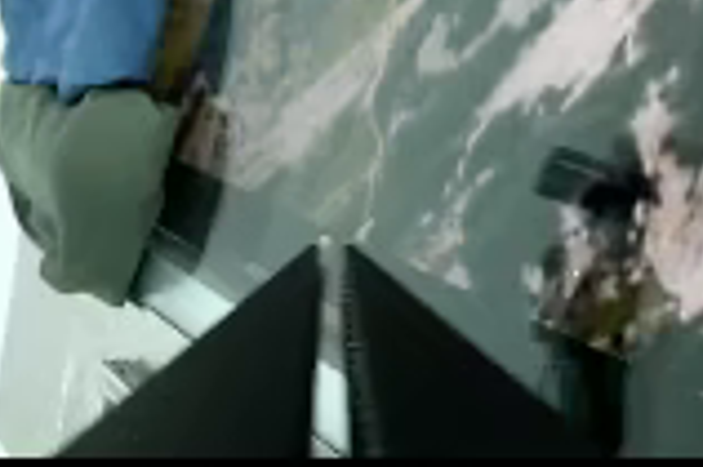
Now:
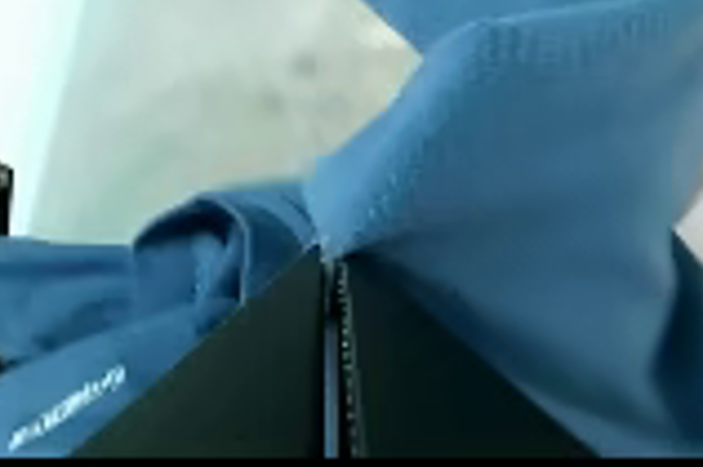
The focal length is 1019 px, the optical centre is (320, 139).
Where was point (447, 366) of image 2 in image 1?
on the gripper
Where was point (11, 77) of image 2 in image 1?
out of view
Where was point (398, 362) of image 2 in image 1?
on the gripper
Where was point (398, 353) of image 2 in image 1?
on the gripper
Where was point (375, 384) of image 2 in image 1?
on the gripper
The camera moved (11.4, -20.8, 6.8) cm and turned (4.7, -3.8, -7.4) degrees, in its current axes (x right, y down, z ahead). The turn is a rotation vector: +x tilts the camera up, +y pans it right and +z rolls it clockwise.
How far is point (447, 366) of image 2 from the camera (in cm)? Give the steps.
In image 1: it moves with the camera, so can't triangulate
Estimated depth ≈ 14.3 cm
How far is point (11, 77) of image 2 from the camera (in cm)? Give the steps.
In image 1: out of view, so can't triangulate
Estimated depth ≈ 93.0 cm
